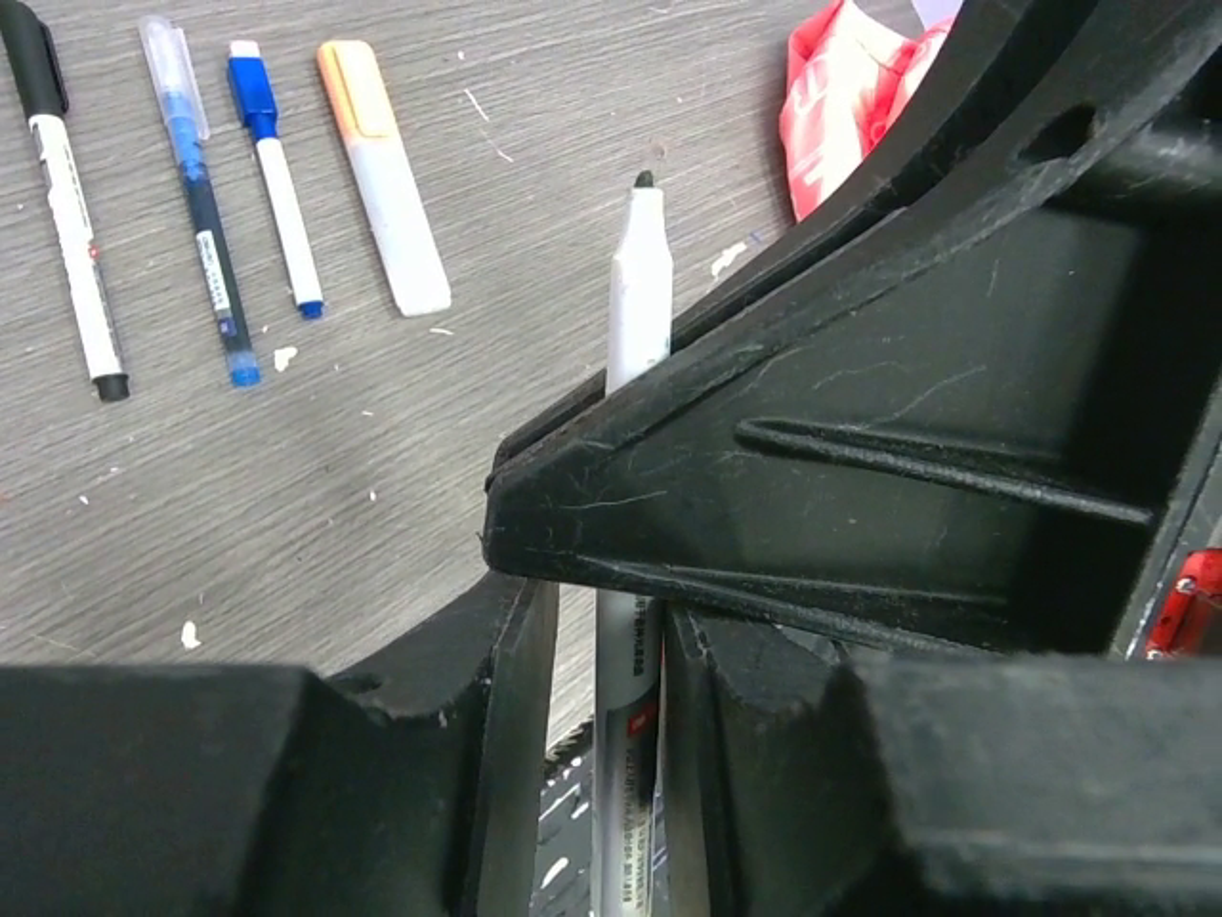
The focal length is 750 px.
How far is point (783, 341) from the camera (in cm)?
8.8
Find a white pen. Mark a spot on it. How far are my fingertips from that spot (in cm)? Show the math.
Where the fingertips would meet: at (599, 547), depth ≈ 14.9 cm
White pen: at (249, 75), depth ≈ 28.7 cm
Forward = object depth - fingertip depth = 28.7 - 14.9 = 13.8 cm
Right of the fingertips ≈ -13.8 cm
Down from the fingertips ≈ -16.7 cm
Total distance = √(forward² + right² + down²) = √(13.8² + (-13.8)² + (-16.7)²) = 25.7 cm
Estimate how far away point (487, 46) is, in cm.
35.6
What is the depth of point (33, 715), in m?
0.034
